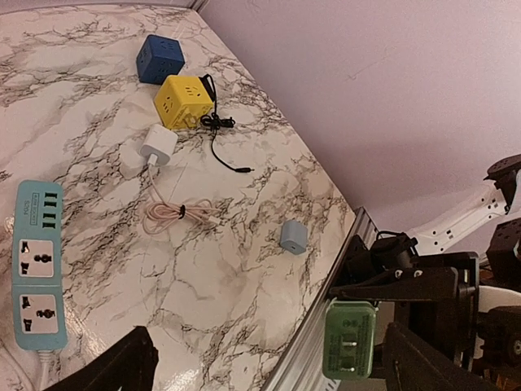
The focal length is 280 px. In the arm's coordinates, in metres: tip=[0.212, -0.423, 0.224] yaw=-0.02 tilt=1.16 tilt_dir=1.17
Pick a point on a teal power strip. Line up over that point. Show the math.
Teal power strip: at (38, 315)
Spot straight below the gripper: (131, 345)
Offset right in the image: about -0.096 m
Offset up in the image: about 0.005 m
Image right, in the arm's axes = (cos(yaw), sin(yaw)) = (cos(-0.02), sin(-0.02)) = (1.000, -0.020)
Image up, in the arm's axes = (-sin(yaw), cos(yaw)) = (0.020, 1.000)
Move = offset right * image right + offset up * image up = -0.096 * (1.000, -0.020) + 0.005 * (0.020, 1.000) = (-0.096, 0.007) m
Target = tip + move = (0.212, -0.423) + (-0.096, 0.007) = (0.116, -0.416) m
Distance to move = sqrt((-0.096)^2 + 0.007^2) = 0.096 m
Lined up to begin with (within 0.02 m)? 0.096 >= 0.02, so no
